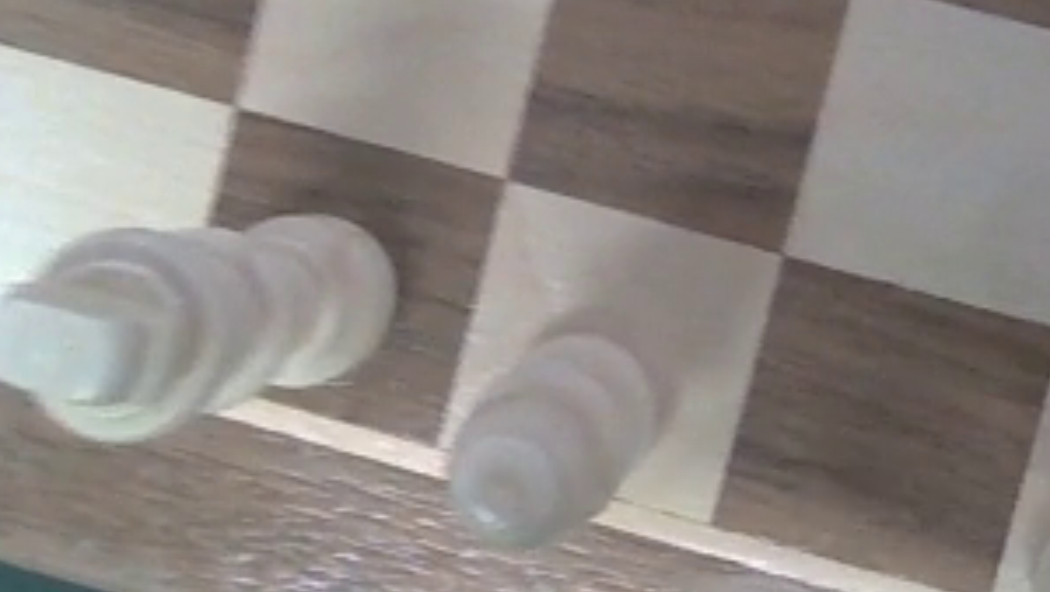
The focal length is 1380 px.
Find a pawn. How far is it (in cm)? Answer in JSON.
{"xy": [145, 331], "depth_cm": 9.7}
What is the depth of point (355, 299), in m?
0.136
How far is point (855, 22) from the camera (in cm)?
14.3
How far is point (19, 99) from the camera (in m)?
0.148
